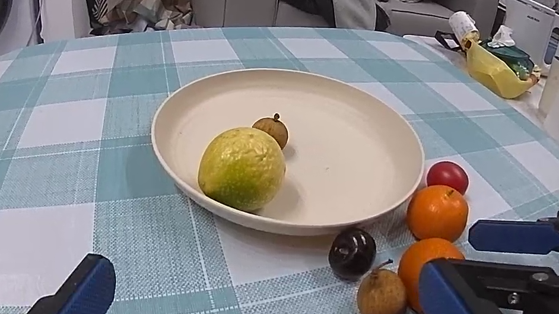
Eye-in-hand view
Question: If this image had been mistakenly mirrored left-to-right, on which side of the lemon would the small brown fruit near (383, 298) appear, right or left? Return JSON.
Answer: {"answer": "left"}

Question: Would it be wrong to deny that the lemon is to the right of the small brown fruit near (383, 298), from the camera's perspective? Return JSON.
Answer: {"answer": "no"}

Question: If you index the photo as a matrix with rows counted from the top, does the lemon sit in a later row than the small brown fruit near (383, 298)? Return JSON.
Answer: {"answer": "no"}

